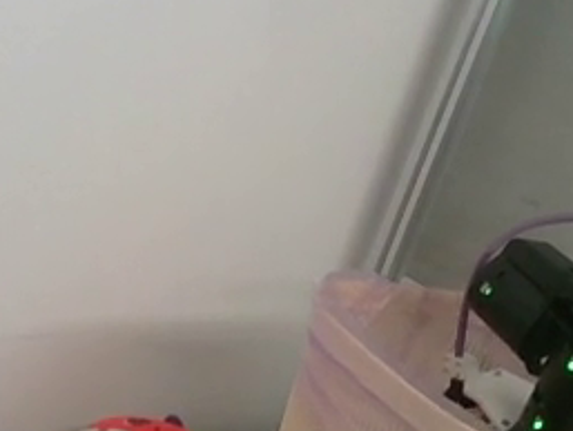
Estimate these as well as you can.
Query: The point at (186, 161) from the point at (52, 179), distance?
A) 61 mm
B) 132 mm
Result: B)
Query: Say the depth of the point at (130, 365).
A) 1593 mm
B) 501 mm
C) 893 mm
D) 281 mm
Result: C)
Query: What's the z-distance of the point at (52, 179) from the camera?
A) 753 mm
B) 455 mm
Result: A)
Query: Find the distance between the point at (186, 161) and the camera.
A) 430 mm
B) 1634 mm
C) 838 mm
Result: C)
Query: How far away from the viewer does the point at (522, 132) sit?
A) 972 mm
B) 642 mm
Result: A)
Query: whats closer to the camera the point at (146, 179) or the point at (458, 345)
A) the point at (146, 179)
B) the point at (458, 345)
Result: B)
